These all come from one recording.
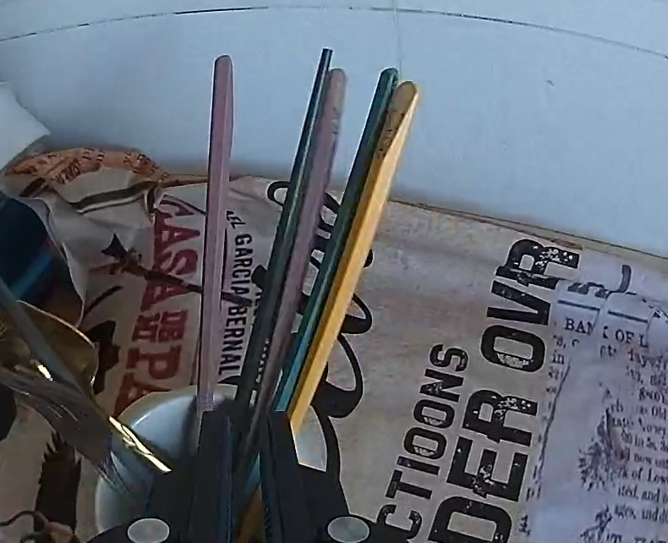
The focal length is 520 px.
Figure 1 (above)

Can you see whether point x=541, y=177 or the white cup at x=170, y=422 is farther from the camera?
point x=541, y=177
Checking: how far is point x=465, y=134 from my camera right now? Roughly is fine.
27 centimeters
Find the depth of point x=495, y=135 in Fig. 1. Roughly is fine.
27 centimeters
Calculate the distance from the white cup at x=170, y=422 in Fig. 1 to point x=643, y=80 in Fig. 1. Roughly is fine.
27 centimeters
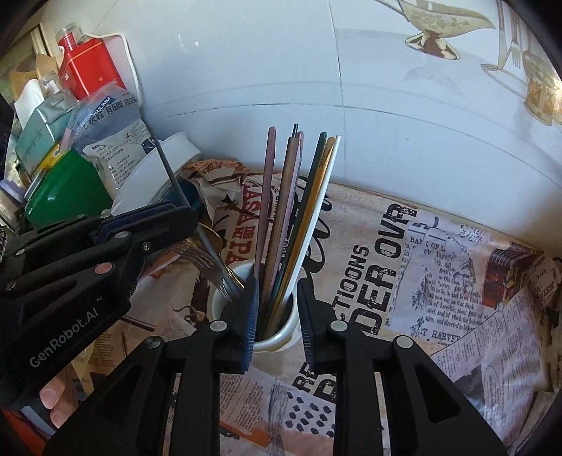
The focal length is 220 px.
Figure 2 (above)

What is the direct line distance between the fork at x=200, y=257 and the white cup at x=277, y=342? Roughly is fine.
10 centimeters
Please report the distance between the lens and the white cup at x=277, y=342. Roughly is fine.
16 centimeters
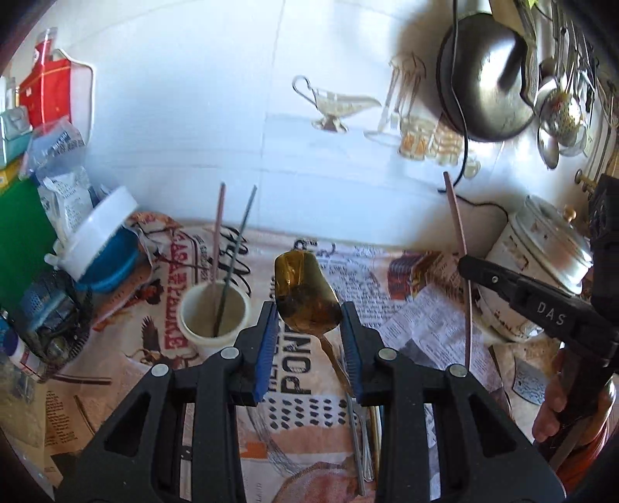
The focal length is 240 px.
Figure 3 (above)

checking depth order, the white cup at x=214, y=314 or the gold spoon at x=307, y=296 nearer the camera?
the gold spoon
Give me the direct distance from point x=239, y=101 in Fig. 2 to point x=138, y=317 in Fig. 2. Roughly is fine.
38 centimeters
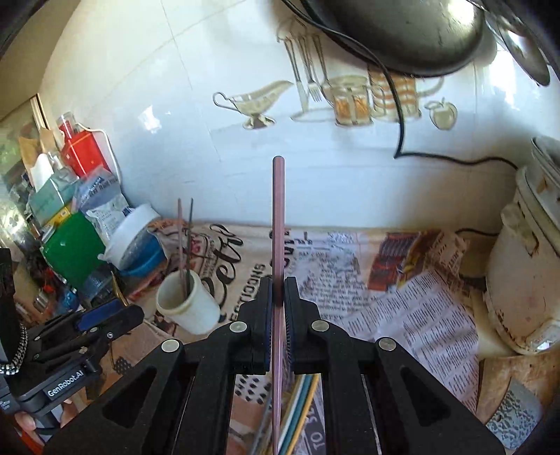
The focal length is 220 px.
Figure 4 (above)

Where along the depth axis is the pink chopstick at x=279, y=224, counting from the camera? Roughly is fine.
12 centimeters
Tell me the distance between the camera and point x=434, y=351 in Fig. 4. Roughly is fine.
21 centimeters
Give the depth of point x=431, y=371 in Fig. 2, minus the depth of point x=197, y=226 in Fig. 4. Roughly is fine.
-45 centimeters
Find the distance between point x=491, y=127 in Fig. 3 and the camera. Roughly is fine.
25 centimeters
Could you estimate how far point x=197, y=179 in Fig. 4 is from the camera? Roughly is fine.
43 centimeters
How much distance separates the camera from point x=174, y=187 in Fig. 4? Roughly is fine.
47 centimeters
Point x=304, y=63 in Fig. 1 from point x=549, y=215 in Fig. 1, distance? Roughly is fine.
17 centimeters
